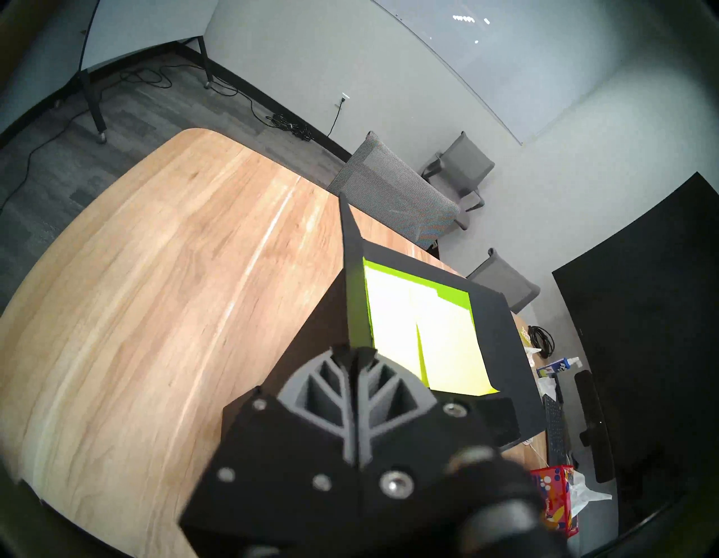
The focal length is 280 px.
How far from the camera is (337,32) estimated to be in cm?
179.1

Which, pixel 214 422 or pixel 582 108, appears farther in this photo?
pixel 582 108

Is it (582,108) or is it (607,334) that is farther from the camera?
(582,108)

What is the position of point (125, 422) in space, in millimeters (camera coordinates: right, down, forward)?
(-304, 191, 295)

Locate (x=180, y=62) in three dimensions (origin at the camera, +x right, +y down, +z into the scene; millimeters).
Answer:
(-1522, -1842, 1920)

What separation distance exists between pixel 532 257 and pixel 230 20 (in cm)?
286.0

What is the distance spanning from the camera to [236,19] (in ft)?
5.679

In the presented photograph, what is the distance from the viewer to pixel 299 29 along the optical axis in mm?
1795

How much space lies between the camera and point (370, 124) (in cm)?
230.8

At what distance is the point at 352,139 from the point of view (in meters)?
2.441

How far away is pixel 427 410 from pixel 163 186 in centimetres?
63.3

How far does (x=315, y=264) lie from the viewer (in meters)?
0.651

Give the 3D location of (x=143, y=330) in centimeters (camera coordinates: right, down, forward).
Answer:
(-31.7, 8.1, 36.7)

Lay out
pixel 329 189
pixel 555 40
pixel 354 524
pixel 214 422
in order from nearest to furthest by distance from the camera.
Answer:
pixel 354 524 → pixel 214 422 → pixel 329 189 → pixel 555 40

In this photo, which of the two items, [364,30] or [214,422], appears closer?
[214,422]

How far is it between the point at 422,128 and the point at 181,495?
263.7 cm

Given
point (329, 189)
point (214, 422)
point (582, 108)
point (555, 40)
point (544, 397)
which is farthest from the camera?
point (582, 108)

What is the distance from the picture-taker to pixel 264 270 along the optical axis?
0.553m

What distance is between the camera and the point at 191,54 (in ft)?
6.412

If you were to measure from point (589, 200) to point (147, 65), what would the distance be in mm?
3284

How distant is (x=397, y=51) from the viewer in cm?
184.7

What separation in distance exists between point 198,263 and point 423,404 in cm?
50.6

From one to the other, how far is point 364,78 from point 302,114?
63.2cm
